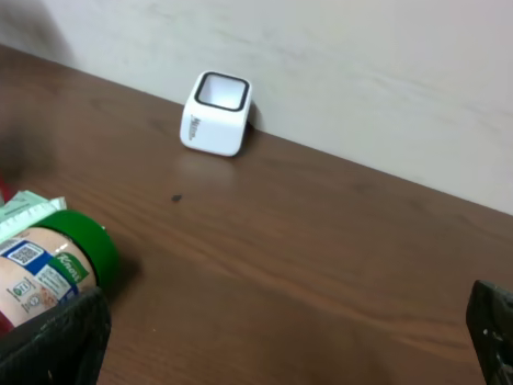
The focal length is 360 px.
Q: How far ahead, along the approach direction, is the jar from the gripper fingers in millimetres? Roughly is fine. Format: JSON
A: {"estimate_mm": 105}
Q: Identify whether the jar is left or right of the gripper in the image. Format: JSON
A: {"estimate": "left"}
